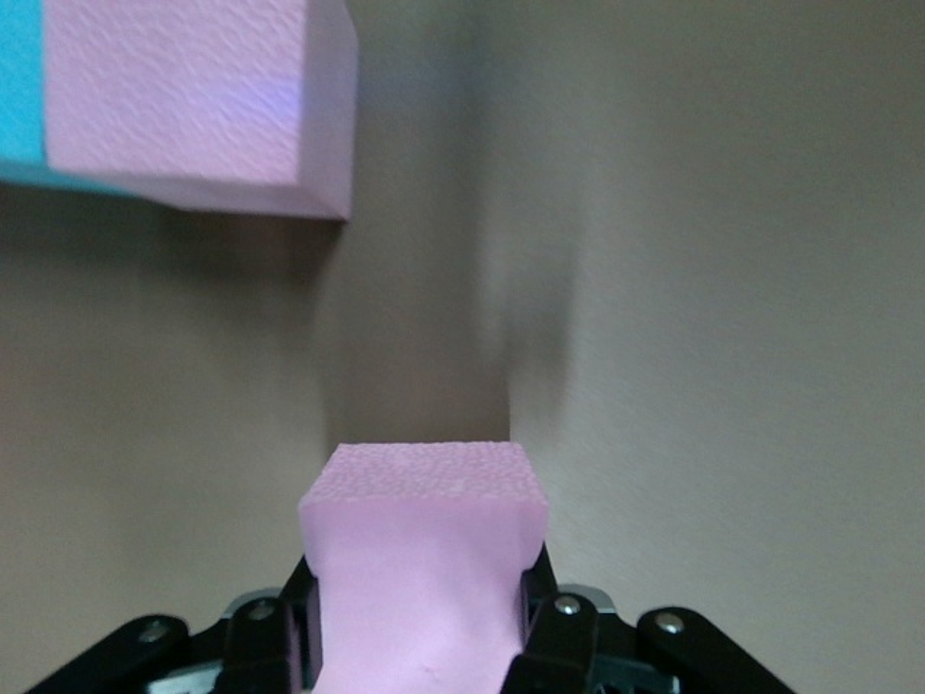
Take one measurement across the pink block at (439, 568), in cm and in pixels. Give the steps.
Actual span ≈ 5.2 cm
Edge pixels: (311, 568), (529, 568)
Apparent span = 529 - 311 = 218 px
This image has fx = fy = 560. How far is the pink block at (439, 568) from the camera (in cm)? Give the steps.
Distance = focal length * actual span / apparent span = 560 * 5.2 / 218 = 13.4 cm
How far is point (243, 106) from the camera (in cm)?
12.9
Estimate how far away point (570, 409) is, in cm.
20.1
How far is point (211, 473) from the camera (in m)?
0.204
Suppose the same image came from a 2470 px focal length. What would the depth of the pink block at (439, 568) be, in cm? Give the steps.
Distance = focal length * actual span / apparent span = 2470 * 5.2 / 218 = 58.9 cm
